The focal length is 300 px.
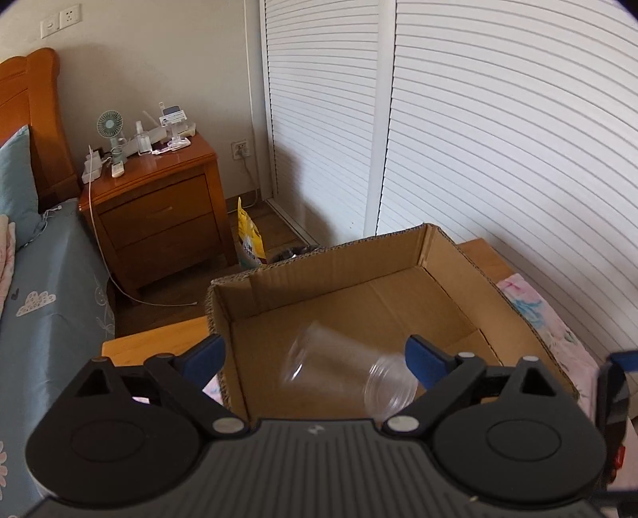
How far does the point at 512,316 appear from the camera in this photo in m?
0.222

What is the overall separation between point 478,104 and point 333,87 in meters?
0.469

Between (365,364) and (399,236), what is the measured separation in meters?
0.140

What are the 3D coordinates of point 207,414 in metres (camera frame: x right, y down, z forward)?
(-0.026, 0.036, 0.063)

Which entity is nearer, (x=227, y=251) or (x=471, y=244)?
(x=471, y=244)

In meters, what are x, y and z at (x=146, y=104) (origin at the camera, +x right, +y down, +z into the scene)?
(-0.664, -0.643, 0.897)

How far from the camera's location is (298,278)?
0.289 meters

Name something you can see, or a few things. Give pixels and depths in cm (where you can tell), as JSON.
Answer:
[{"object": "wooden nightstand", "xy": [156, 211], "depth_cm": 83.1}, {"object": "blue sheet", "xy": [44, 311]}, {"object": "clear plastic jar", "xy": [347, 373]}, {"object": "open cardboard box", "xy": [439, 255], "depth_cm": 32.0}, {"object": "yellow bag", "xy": [249, 239], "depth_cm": 90.4}, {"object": "small fan", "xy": [110, 128], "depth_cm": 74.5}]

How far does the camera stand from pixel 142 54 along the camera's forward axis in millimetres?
760

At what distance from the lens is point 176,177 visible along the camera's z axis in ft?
2.640

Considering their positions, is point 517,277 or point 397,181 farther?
point 397,181

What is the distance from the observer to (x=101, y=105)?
78.1 cm

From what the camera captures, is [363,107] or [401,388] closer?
[401,388]

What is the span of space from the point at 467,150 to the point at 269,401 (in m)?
0.505

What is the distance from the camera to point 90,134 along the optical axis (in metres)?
0.810

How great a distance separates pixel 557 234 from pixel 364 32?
58.8 centimetres

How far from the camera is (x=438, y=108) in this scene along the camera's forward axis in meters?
0.467

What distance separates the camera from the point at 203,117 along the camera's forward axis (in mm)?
1072
